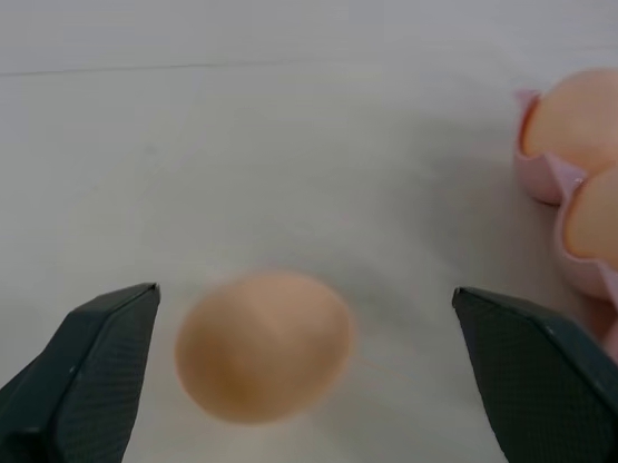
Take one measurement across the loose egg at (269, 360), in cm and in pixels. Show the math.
Real span ~ 4.1 cm
Opposite edges: (241, 277), (288, 416)
Apparent span = sqrt((288 - 241)**2 + (416 - 277)**2) = 147 px
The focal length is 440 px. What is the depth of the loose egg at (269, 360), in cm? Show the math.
Depth = focal length * real span / apparent span = 440 * 4.1 / 147 = 12.3 cm
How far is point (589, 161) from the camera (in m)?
0.158
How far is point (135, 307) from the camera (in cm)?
8.4
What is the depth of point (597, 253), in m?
0.140
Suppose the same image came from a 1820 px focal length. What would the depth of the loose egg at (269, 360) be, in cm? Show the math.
Depth = focal length * real span / apparent span = 1820 * 4.1 / 147 = 50.8 cm
